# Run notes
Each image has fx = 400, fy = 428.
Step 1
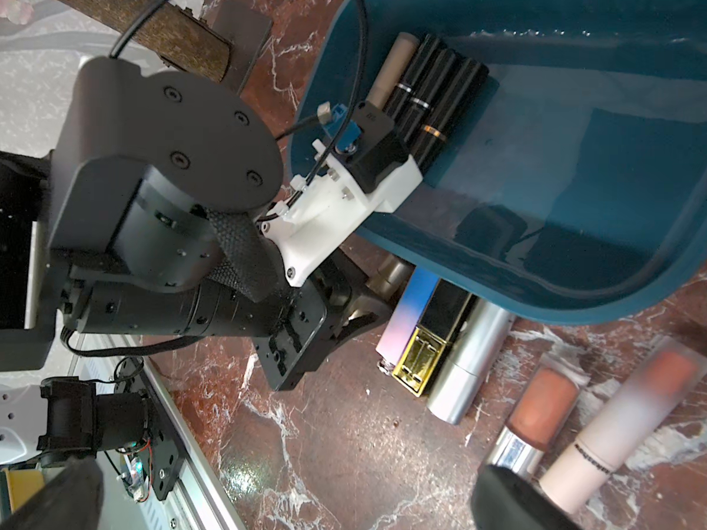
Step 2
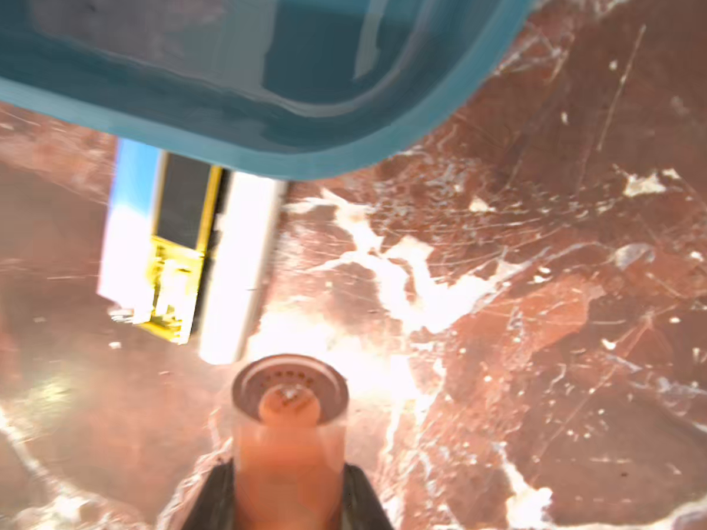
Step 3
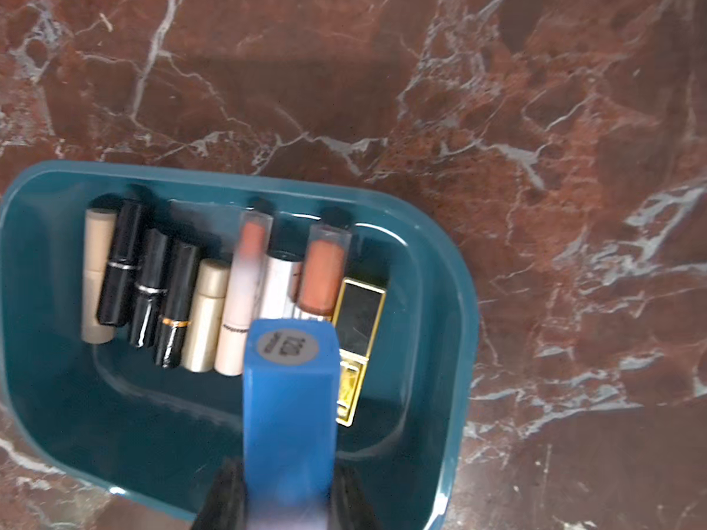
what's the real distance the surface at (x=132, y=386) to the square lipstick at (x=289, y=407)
roughly 24.0 centimeters
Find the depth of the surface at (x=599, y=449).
roughly 23.3 centimeters
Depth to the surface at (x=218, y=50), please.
roughly 21.8 centimeters
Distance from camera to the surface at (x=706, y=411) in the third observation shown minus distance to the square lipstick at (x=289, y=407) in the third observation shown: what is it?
roughly 14.8 centimeters
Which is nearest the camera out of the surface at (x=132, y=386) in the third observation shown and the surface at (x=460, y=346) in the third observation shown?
the surface at (x=460, y=346) in the third observation shown
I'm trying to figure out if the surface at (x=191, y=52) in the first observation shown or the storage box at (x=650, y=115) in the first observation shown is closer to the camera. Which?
the storage box at (x=650, y=115) in the first observation shown
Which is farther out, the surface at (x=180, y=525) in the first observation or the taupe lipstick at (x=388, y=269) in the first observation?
the surface at (x=180, y=525) in the first observation
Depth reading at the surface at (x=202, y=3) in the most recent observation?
roughly 21.5 centimeters
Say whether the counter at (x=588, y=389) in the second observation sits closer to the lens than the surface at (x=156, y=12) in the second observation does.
no
